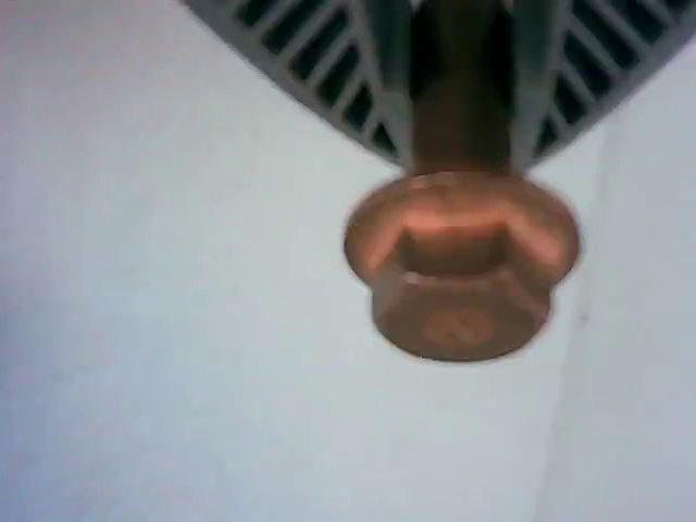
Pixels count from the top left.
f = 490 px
please estimate depth for the spot at pixel (654, 484)
(Unit: centimetres) A rough figure will do. Answer: 24 cm
Along the viewing direction, how far away is the spot at pixel (607, 469) (centimetres)? A rough figure will do. Answer: 24 cm
nearer the camera? the spot at pixel (609, 420) or the spot at pixel (195, 220) Answer: the spot at pixel (609, 420)
